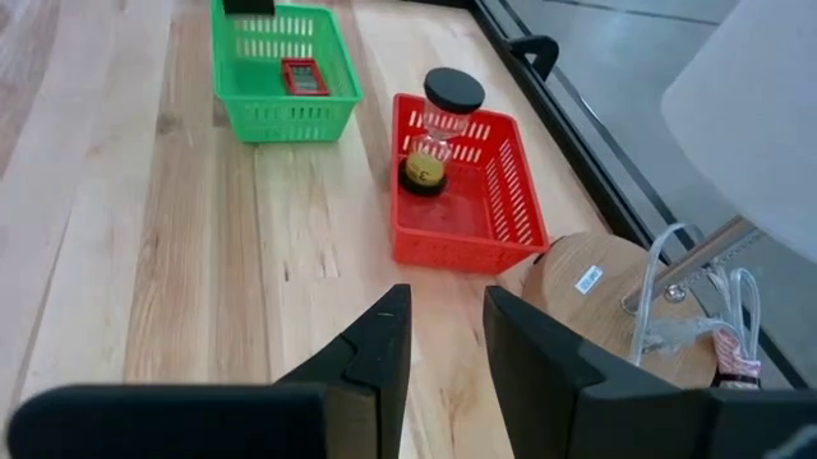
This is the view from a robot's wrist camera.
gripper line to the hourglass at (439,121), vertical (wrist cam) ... 2.3 cm up
